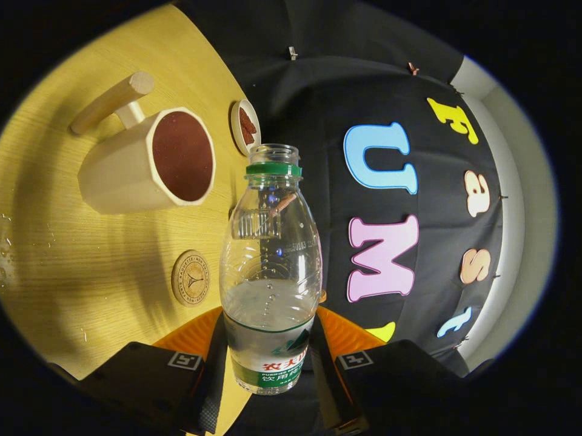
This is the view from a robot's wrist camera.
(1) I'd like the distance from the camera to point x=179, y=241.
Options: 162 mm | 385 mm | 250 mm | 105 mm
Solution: 250 mm
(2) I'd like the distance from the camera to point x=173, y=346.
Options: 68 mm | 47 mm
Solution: 68 mm
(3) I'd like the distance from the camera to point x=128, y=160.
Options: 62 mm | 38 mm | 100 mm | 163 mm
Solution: 62 mm
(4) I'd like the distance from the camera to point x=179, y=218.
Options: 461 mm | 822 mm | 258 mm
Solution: 258 mm
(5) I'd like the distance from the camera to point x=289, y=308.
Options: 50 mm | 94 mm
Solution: 94 mm
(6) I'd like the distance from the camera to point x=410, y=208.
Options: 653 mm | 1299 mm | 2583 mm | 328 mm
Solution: 653 mm
